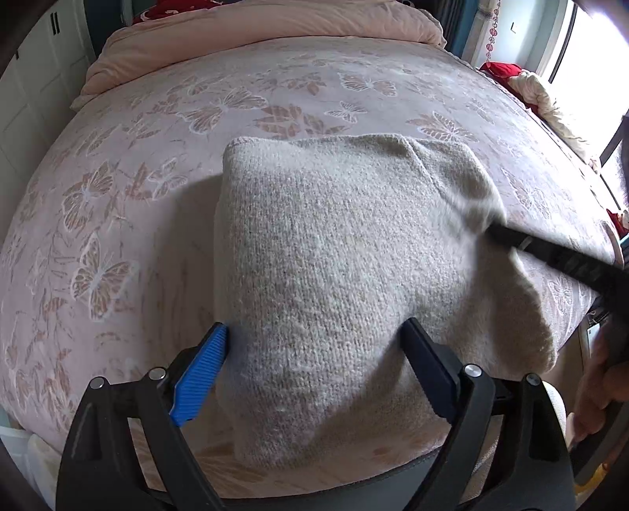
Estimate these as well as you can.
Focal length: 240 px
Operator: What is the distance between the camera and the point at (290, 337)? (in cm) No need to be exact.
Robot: about 10 centimeters
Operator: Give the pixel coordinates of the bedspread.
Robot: (157, 157)
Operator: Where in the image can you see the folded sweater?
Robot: (346, 267)
